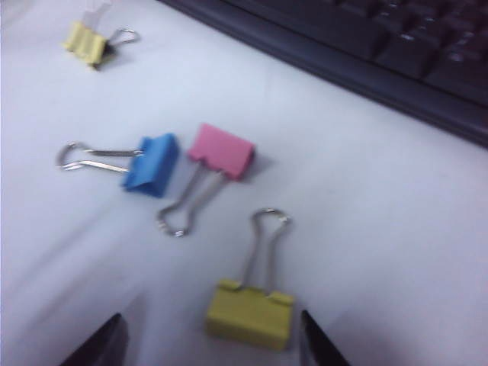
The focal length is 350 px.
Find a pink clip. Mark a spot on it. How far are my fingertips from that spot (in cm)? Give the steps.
Where the fingertips would meet: at (216, 316), depth ≈ 9.6 cm
Pink clip: at (223, 151), depth ≈ 14.4 cm
Ahead = object depth - fingertip depth = 14.4 - 9.6 = 4.8 cm
Right of the fingertips ≈ -0.2 cm
Down from the fingertips ≈ -5.0 cm
Distance = √(ahead² + right² + down²) = √(4.8² + (-0.2)² + (-5.0)²) = 6.9 cm
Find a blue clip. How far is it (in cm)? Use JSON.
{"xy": [152, 162], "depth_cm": 13.8}
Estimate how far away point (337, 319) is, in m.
0.115
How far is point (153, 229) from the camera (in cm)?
13.2
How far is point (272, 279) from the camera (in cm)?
12.2
